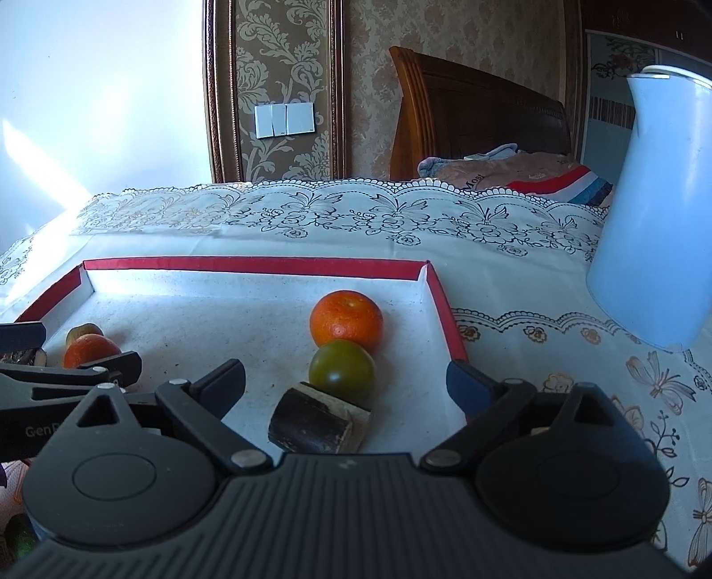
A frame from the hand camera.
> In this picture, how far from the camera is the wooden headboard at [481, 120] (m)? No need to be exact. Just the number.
1.20
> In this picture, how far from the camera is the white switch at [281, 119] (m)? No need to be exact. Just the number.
0.81
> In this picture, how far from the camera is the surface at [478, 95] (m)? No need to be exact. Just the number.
1.17
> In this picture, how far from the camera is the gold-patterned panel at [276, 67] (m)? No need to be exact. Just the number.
0.73
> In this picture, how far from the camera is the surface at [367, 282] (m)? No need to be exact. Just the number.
0.24
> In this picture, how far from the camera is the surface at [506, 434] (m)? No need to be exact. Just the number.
0.06
